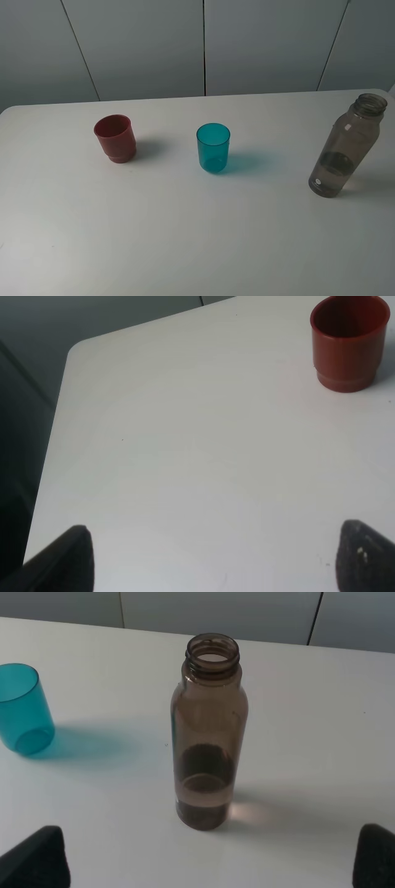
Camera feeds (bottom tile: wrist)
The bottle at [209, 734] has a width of six centimetres.
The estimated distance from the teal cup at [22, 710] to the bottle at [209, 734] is twenty-four centimetres.
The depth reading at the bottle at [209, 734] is thirty centimetres.
